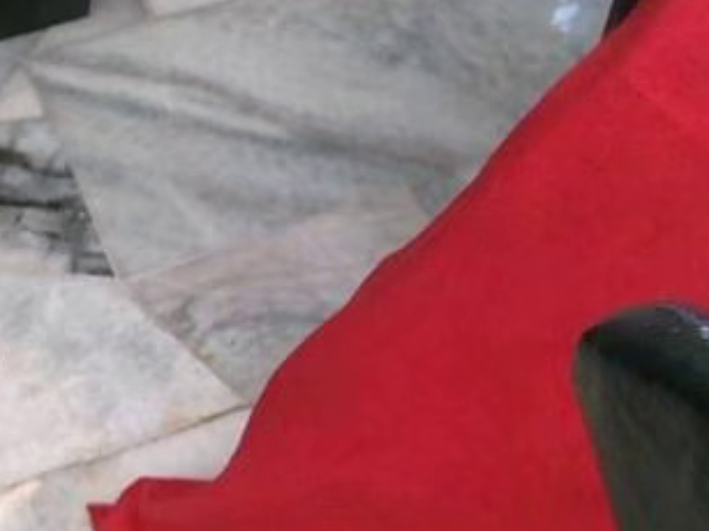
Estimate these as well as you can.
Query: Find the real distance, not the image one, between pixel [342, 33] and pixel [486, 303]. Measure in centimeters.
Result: Around 54.5 centimeters, point to point.
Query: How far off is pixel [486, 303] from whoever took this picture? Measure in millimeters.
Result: Close to 377 millimeters.
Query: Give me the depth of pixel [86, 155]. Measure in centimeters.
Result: Depth: 76.5 centimeters.
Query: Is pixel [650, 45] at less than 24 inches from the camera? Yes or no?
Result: Yes.
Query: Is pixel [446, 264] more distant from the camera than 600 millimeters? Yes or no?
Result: No.
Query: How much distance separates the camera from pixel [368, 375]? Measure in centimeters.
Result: 41.1 centimeters.
